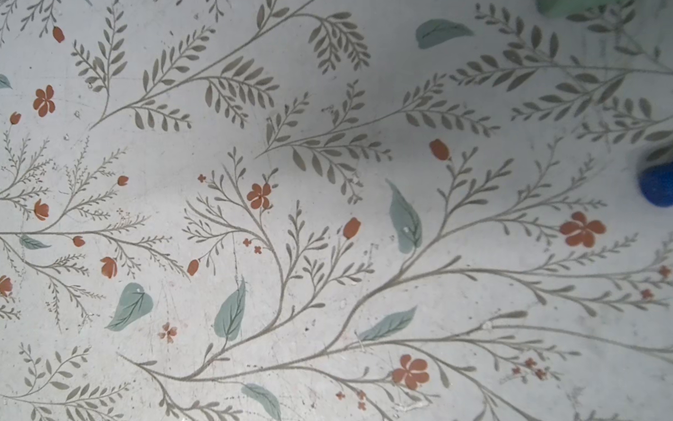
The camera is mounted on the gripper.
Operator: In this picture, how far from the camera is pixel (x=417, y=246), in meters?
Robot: 0.189 meters
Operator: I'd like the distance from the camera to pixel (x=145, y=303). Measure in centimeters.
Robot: 19.3 centimeters
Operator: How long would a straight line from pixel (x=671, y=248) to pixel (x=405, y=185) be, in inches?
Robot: 4.1 inches
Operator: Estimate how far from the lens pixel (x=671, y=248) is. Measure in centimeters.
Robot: 18.4 centimeters
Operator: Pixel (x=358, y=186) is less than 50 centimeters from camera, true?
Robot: yes
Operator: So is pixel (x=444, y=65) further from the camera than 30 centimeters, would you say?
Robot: no
